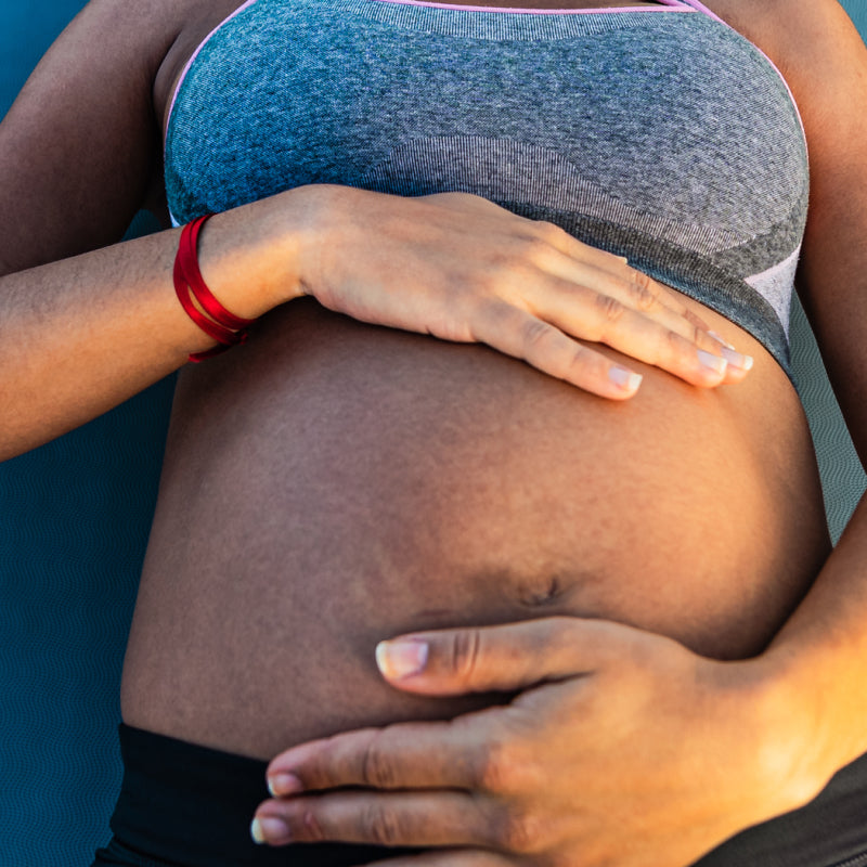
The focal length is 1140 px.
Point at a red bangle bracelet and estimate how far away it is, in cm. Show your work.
Position in the image: (204, 295)
Endpoints: (180, 233), (222, 351)
Span in the image = sqrt((222 - 180)**2 + (351 - 233)**2) = 125 px
Physical span ~ 5.3 cm
Distance from the camera = focal length * physical span / span in the image = 1140 * 5.3 / 125 = 48.3 cm
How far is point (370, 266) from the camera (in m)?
0.47
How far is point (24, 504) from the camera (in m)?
0.66
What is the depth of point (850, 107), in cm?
55.7
